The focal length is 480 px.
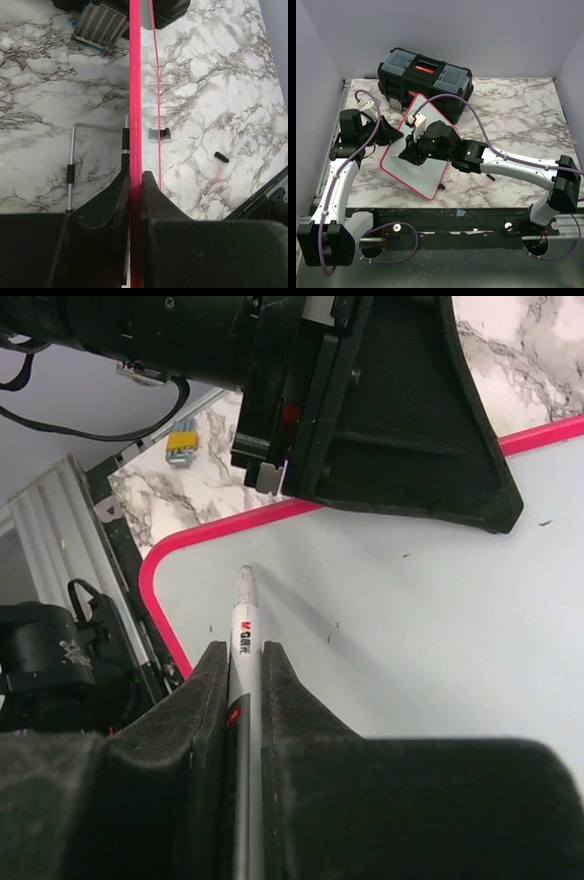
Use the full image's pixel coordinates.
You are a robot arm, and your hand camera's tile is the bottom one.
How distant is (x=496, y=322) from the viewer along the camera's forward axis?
44.7 centimetres

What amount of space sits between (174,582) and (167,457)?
340 mm

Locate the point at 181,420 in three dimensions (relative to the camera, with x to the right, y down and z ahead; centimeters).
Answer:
(-12.8, -19.2, 54.3)

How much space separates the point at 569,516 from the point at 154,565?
158 millimetres

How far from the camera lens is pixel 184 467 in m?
0.49

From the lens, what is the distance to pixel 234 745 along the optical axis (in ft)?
0.29

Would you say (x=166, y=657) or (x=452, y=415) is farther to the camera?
(x=166, y=657)

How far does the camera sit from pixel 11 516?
54.0 cm

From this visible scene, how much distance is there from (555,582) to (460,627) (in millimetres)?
39

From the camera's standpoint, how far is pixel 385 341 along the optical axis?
0.13 m

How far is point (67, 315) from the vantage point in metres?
0.13

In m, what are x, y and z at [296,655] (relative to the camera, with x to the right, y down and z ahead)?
(0.002, 0.027, 0.194)

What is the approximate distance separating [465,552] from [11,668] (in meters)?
0.27

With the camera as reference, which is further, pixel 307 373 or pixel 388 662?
pixel 388 662

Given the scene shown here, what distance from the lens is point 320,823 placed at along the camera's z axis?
0.103 feet

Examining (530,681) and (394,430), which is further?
(530,681)

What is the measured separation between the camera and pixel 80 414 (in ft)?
1.66

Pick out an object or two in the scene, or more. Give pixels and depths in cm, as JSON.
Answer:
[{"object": "marker", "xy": [244, 615], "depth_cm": 15.3}, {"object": "whiteboard", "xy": [462, 662], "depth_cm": 20.0}]
